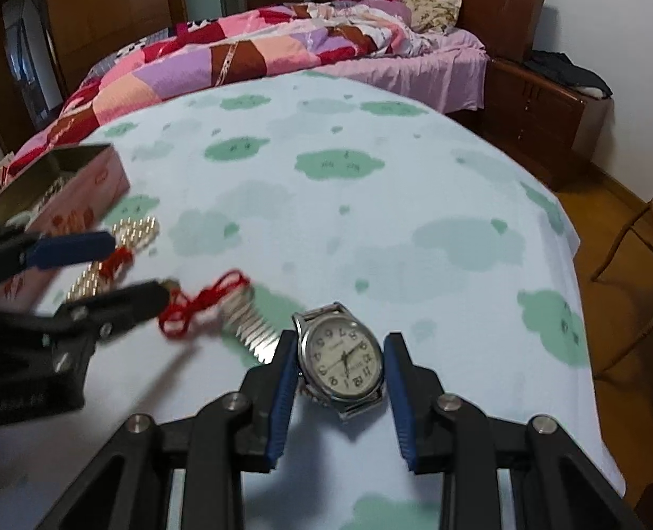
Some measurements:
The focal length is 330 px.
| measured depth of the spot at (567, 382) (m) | 0.112 |
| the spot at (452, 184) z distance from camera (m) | 0.212 |
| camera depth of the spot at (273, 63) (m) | 0.891 |
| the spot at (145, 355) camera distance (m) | 0.147 |
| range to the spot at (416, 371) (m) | 0.092 |
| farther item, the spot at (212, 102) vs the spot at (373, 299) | spot at (212, 102) |
